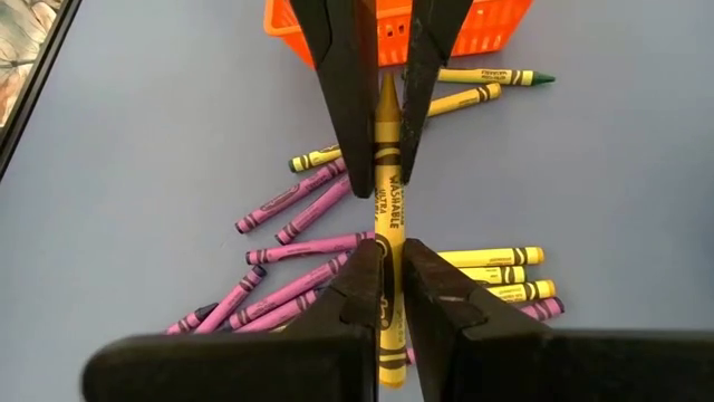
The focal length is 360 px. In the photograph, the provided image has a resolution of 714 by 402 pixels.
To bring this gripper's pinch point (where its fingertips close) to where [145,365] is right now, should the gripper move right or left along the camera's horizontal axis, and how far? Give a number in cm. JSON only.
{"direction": "left", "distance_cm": 3.1}

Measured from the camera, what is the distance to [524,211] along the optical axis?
0.650 ft

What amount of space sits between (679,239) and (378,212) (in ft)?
0.57

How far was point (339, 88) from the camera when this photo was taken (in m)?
0.09

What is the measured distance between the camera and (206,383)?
0.04 m

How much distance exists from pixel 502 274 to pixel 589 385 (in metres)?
0.16

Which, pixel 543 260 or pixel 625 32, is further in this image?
pixel 625 32

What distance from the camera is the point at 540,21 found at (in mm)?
234

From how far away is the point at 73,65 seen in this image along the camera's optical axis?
1.046 feet

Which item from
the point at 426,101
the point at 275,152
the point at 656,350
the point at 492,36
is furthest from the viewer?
the point at 275,152

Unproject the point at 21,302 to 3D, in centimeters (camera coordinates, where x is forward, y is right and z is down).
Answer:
(24.9, -23.0, 7.1)

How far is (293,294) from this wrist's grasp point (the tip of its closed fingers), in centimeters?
11.2

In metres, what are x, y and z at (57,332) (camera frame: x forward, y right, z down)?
(0.235, -0.195, 0.087)

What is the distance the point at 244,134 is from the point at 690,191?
262 millimetres

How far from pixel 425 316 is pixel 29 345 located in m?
0.29

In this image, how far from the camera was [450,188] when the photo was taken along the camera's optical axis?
0.692ft

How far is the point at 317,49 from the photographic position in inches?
3.40

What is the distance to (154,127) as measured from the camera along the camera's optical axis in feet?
0.90

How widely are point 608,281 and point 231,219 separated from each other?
0.706 feet

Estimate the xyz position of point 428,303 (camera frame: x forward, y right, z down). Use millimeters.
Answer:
(77, 16, 22)

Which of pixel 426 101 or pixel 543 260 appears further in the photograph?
pixel 543 260

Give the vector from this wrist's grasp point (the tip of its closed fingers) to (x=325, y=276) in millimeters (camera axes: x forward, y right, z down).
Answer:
(96, -27, 25)

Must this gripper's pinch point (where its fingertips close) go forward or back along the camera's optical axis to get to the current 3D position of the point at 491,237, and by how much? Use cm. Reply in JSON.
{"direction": "forward", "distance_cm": 8.8}

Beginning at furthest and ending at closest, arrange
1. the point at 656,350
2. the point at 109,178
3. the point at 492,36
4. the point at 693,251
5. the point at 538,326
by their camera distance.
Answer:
the point at 109,178 → the point at 492,36 → the point at 693,251 → the point at 538,326 → the point at 656,350

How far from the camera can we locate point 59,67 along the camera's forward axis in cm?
32.3

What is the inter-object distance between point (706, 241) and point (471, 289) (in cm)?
17.9

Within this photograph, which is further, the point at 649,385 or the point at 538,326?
the point at 538,326
